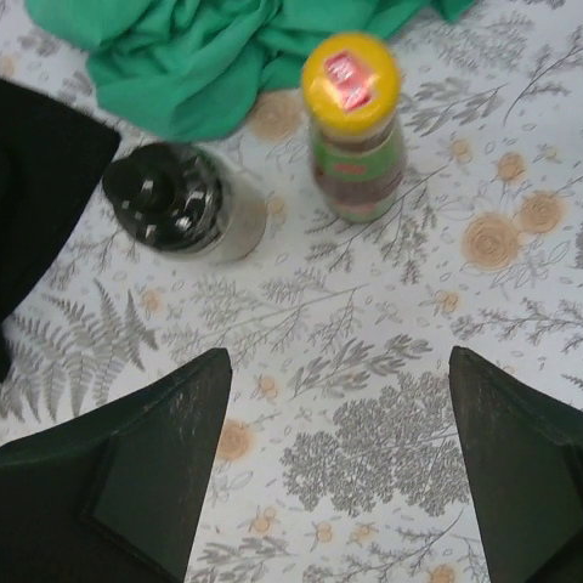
Input: Which way does the green cloth at 181,67 travel if it's shoved outward, away from the photo's middle, right or left?
Output: left
Input: Trimming one side off the image so that the bottle at 176,197 is cut out, which side goes, the right or left?
Output: left
